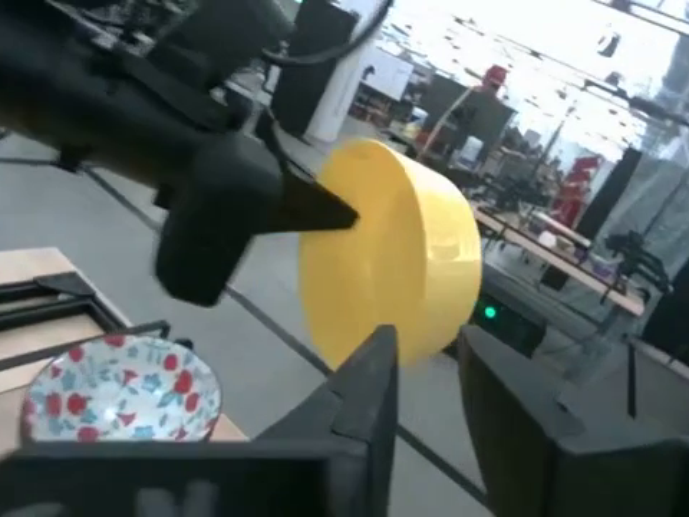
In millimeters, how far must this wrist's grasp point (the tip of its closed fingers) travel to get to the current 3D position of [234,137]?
131

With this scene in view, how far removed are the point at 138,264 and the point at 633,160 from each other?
3.489 metres

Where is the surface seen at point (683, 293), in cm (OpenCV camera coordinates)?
(332.0, 34.4, 426.6)

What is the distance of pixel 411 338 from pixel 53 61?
0.187 meters

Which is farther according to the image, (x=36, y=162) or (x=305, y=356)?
(x=36, y=162)

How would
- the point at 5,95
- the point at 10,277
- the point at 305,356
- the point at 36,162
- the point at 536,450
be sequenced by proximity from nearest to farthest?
the point at 536,450 → the point at 5,95 → the point at 10,277 → the point at 305,356 → the point at 36,162

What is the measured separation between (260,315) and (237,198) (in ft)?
7.911

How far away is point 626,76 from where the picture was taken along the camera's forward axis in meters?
3.494

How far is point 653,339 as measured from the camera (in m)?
4.453

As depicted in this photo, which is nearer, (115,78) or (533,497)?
(533,497)

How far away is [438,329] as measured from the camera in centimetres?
21.5

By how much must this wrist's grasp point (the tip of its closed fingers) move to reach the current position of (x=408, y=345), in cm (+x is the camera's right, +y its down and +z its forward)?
(1.0, 2.1, 11.0)

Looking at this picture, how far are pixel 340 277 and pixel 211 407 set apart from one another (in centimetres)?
16.0

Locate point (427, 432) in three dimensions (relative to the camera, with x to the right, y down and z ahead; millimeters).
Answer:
(405, 850, 2239)

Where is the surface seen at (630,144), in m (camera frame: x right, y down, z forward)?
(2.206, -0.881, 3.408)

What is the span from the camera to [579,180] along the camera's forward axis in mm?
3585

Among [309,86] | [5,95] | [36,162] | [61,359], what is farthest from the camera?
[309,86]

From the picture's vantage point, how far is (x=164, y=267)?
182 mm

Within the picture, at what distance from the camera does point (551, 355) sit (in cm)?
325.6

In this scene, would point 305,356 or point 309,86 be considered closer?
point 305,356

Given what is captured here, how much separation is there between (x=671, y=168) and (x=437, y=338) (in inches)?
155.51

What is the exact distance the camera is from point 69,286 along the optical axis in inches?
29.23

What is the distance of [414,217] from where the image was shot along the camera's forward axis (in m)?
0.221

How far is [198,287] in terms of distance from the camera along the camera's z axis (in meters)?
0.187

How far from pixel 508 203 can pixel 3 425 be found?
3.357m

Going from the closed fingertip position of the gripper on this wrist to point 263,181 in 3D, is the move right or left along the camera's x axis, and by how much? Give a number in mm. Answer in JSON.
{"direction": "left", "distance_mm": 49}

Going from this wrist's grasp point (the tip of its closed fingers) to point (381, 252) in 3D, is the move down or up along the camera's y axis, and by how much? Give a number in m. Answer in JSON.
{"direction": "up", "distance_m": 0.023}
